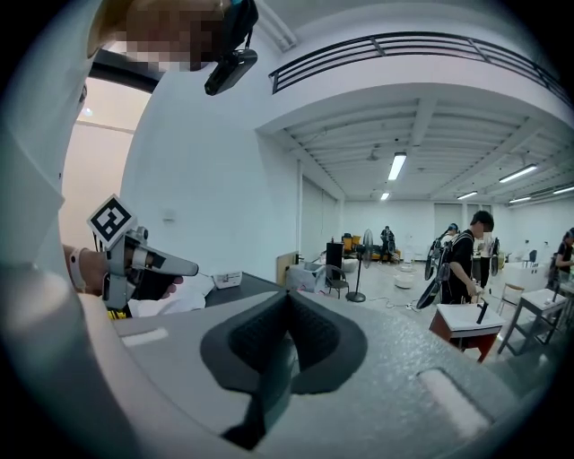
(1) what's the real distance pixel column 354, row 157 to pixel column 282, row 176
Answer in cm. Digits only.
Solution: 163.1
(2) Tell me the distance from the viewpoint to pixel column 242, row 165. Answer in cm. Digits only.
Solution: 139.2
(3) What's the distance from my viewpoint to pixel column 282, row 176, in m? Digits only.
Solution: 2.012
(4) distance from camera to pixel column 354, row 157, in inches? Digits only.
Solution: 95.3
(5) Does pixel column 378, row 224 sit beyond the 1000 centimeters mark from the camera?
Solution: No.
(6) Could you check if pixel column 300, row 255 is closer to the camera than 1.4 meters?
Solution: No.
